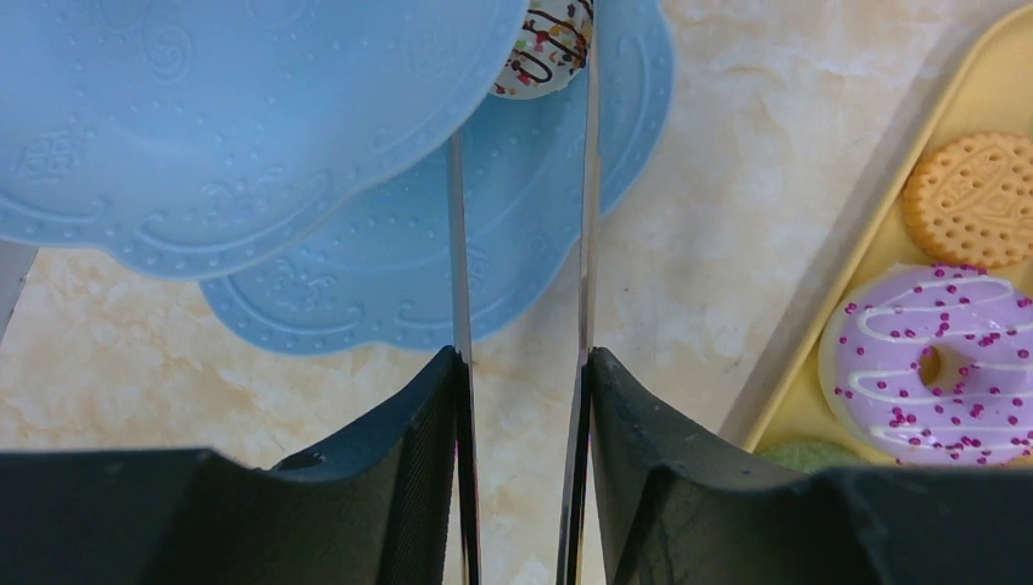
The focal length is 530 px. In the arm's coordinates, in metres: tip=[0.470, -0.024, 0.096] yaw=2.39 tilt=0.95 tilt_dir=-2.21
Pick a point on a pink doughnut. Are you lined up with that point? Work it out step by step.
Pink doughnut: at (951, 311)
Where the gripper would land if lowered straight down: (553, 351)
Error right in the image ≈ 0.131 m
Error up in the image ≈ 0.015 m
Image right, in the arm's axes = (cos(yaw), sin(yaw)) = (cos(2.39), sin(2.39)) = (-0.731, 0.683)
Image up, in the arm's axes = (-sin(yaw), cos(yaw)) = (-0.683, -0.731)
Move = error right · image right + error up · image up = 0.131 · (-0.731, 0.683) + 0.015 · (-0.683, -0.731) = (-0.106, 0.079) m
New position = tip + move = (0.470, -0.024) + (-0.106, 0.079) = (0.364, 0.055) m
Distance to move = √((-0.106)² + 0.079²) = 0.132 m
Lined up (within 0.02 m)? 0.132 ≥ 0.02, so no
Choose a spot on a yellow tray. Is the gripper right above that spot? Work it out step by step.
Yellow tray: at (984, 104)
Where the gripper would land if lowered straight down: (553, 351)
Error right in the image ≈ 0.160 m
Error up in the image ≈ 0.091 m
Image right, in the arm's axes = (cos(yaw), sin(yaw)) = (cos(2.39), sin(2.39)) = (-0.731, 0.683)
Image up, in the arm's axes = (-sin(yaw), cos(yaw)) = (-0.683, -0.731)
Move = error right · image right + error up · image up = 0.160 · (-0.731, 0.683) + 0.091 · (-0.683, -0.731) = (-0.179, 0.043) m
New position = tip + move = (0.470, -0.024) + (-0.179, 0.043) = (0.291, 0.019) m
Distance to move = √((-0.179)² + 0.043²) = 0.184 m
Lined up (within 0.02 m)? 0.184 ≥ 0.02, so no
